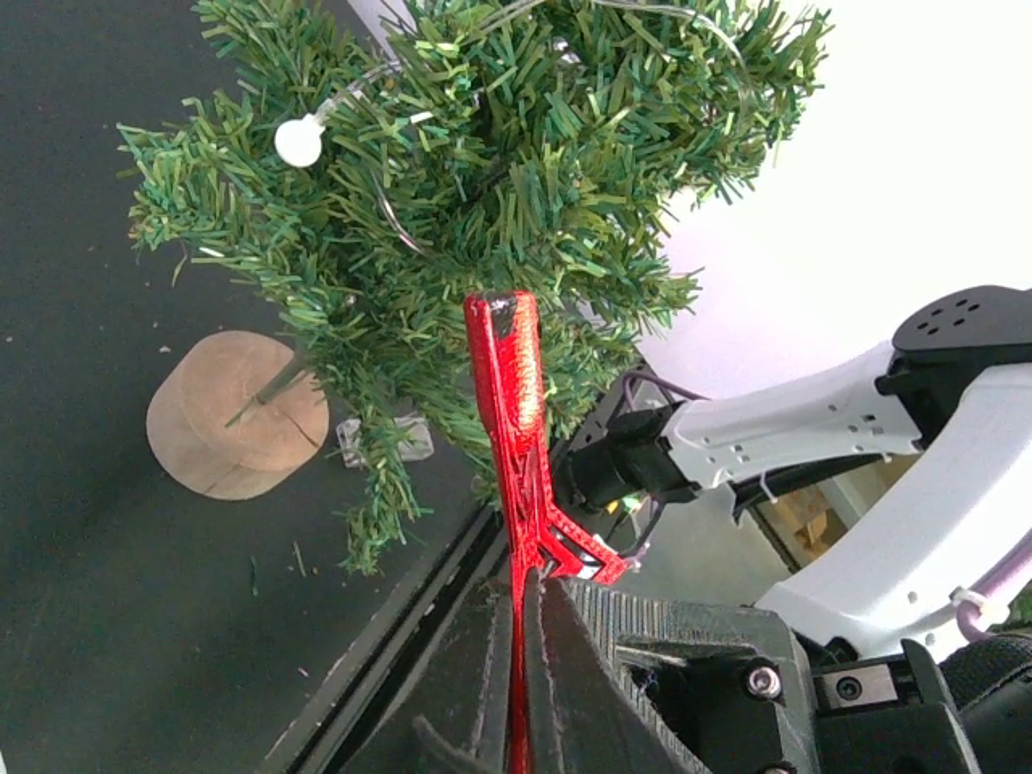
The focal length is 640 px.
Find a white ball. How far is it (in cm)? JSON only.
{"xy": [299, 137], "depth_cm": 21.5}
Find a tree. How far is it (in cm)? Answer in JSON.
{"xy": [603, 81], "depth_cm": 21.7}
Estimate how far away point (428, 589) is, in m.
0.47
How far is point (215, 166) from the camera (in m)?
0.22
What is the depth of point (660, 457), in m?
0.54
